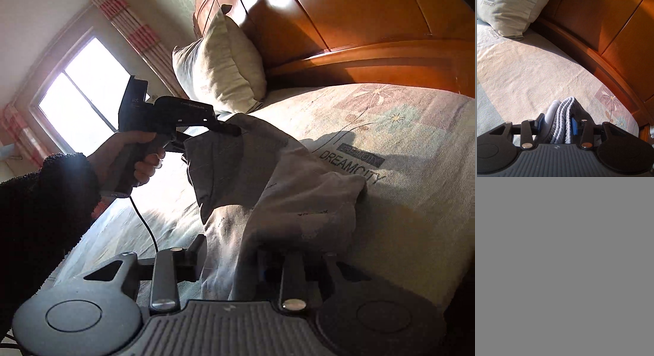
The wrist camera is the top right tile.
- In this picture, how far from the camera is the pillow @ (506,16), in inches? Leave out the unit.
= 9.7
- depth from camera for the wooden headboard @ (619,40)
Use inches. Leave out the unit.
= 11.0
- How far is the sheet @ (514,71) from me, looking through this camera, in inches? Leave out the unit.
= 10.1
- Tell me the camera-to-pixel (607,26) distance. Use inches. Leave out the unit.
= 10.9
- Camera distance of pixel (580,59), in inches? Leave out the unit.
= 15.3
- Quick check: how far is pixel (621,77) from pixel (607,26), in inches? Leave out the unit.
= 7.3
